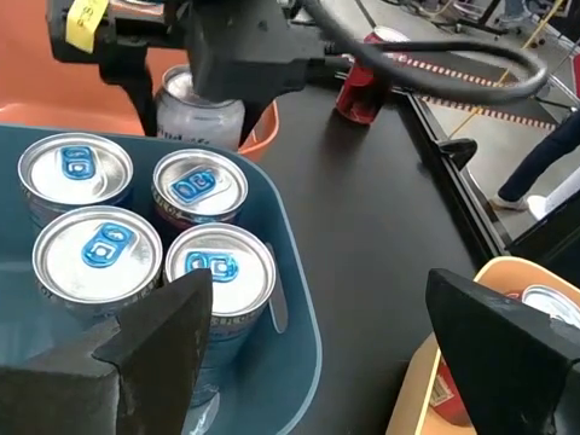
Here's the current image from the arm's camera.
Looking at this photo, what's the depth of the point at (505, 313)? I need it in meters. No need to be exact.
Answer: roughly 0.08 meters
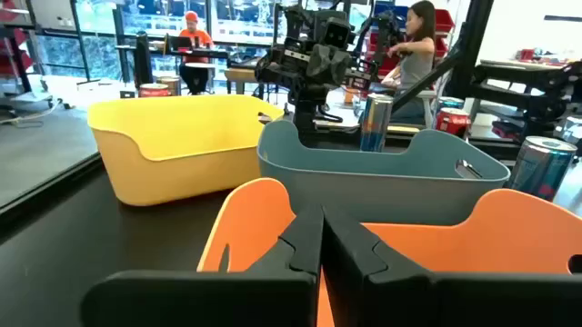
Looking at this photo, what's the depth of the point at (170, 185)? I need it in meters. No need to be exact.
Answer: roughly 0.40 meters
